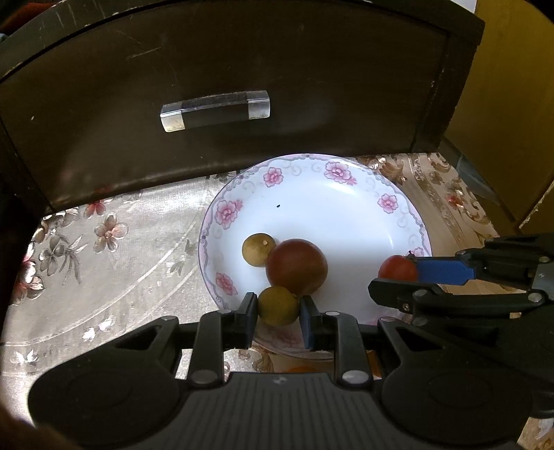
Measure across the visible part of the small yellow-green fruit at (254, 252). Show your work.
Physical size ~ 2.6 cm
Endpoints: (248, 264), (265, 233)
Size in pixels = sqrt((265 - 248)**2 + (264 - 233)**2) = 35 px
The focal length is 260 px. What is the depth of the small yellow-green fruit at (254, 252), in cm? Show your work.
Distance = focal length * physical size / size in pixels = 260 * 2.6 / 35 = 19.3 cm
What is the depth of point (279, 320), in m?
0.140
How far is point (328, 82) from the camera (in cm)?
19.5
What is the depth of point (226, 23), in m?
0.137
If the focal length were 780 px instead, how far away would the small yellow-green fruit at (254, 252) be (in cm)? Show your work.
Distance = focal length * physical size / size in pixels = 780 * 2.6 / 35 = 57.9 cm
